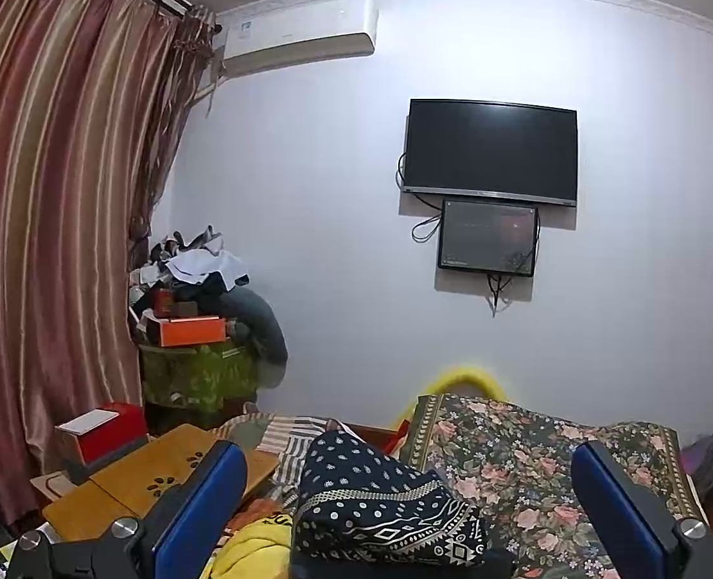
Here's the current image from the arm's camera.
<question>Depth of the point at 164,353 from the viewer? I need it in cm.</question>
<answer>Roughly 150.9 centimeters from the viewpoint.</answer>
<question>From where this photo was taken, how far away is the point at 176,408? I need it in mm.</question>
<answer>Depth: 1570 millimeters.</answer>
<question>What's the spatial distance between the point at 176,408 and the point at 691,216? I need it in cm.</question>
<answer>They're about 247.2 centimeters apart.</answer>
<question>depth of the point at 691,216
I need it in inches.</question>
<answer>About 50.5 inches from the camera.</answer>
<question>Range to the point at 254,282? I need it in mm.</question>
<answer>I'd say 1919 millimeters.</answer>
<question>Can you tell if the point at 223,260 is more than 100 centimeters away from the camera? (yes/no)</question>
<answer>Yes.</answer>
